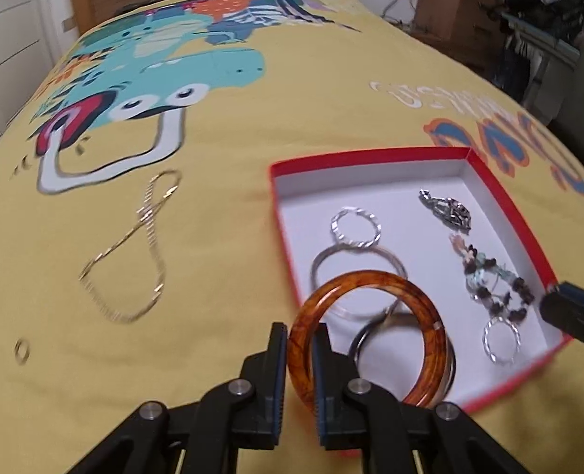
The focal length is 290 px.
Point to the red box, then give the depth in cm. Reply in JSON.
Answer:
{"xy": [509, 216], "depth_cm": 20.6}

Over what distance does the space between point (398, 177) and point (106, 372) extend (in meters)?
0.29

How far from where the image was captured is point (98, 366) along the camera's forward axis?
0.16 meters

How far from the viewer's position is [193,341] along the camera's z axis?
17.6 centimetres

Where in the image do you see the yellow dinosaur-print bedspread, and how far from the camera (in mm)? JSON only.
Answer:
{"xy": [257, 127], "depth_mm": 305}

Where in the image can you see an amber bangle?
[366, 337]

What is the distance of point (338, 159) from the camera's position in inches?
8.94

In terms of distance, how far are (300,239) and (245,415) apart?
0.16 metres

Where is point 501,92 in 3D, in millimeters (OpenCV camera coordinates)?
(510, -370, 506)

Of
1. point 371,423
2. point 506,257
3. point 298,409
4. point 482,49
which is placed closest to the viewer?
point 371,423

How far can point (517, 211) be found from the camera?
0.640ft

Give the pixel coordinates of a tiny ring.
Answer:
(23,351)

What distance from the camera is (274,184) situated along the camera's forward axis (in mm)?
218

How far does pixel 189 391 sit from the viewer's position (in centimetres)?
15.7

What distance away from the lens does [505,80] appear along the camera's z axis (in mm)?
1120

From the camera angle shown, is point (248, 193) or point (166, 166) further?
point (166, 166)

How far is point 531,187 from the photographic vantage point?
0.27m

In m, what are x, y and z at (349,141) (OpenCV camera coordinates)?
(0.060, -0.102, 0.291)

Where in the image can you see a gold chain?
[135, 249]

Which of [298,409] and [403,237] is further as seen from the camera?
[403,237]

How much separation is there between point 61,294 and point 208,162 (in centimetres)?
19.0
